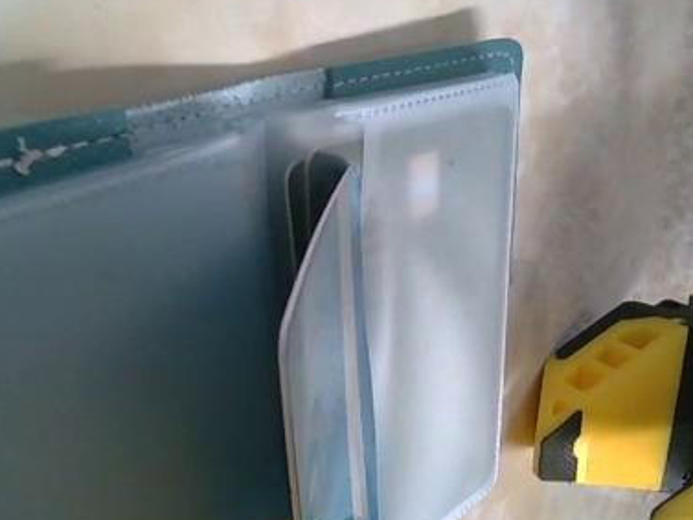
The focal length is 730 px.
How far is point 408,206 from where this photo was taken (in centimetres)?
11.8

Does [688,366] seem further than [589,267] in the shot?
No

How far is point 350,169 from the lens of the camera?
0.104 m

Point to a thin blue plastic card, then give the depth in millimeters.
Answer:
(324, 388), 104 millimeters

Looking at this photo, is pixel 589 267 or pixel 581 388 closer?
pixel 581 388

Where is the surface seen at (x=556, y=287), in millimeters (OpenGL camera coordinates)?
(64, -9, -226)

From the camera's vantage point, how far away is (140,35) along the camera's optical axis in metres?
0.089

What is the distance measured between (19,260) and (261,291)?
0.121 feet

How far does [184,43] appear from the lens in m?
0.094

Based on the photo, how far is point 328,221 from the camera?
0.097m

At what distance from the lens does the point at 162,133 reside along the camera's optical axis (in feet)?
0.289

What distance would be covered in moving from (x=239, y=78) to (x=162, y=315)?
38mm

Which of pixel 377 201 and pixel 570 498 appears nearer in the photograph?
pixel 377 201

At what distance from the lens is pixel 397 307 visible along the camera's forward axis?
12.2 centimetres

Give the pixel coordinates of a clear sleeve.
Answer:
(434, 333)

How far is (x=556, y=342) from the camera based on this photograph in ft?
0.773

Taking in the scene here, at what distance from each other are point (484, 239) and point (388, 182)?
0.116 feet

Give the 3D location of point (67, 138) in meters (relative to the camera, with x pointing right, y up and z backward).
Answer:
(-0.031, 0.013, -0.078)

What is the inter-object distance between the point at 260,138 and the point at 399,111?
27 millimetres
